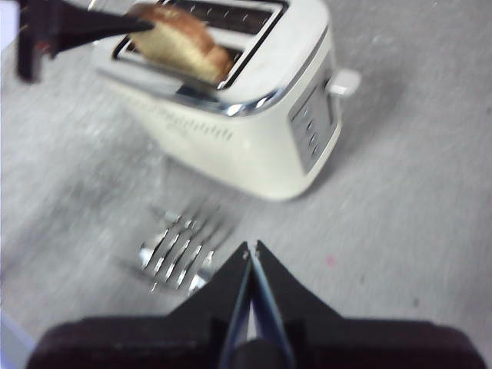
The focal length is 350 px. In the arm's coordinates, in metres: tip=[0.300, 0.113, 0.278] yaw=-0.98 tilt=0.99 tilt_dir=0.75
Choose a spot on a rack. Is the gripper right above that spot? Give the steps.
Rack: pixel (178, 250)
Where the gripper would land: (314, 364)
Offset right in the image ~ -0.159 m
Offset up in the image ~ 0.132 m
Image right, in the arm's axes = (cos(yaw), sin(yaw)) = (cos(-0.98), sin(-0.98)) = (0.557, -0.830)
Image up, in the arm's axes = (-sin(yaw), cos(yaw)) = (0.830, 0.557)
Move = offset right * image right + offset up * image up = -0.159 * (0.557, -0.830) + 0.132 * (0.830, 0.557) = (0.021, 0.205) m
Goal = tip + move = (0.300, 0.113) + (0.021, 0.205) = (0.321, 0.318) m
Distance to move = sqrt(0.021**2 + 0.205**2) = 0.206 m
Lined up (within 0.02 m)? 0.206 >= 0.02, so no
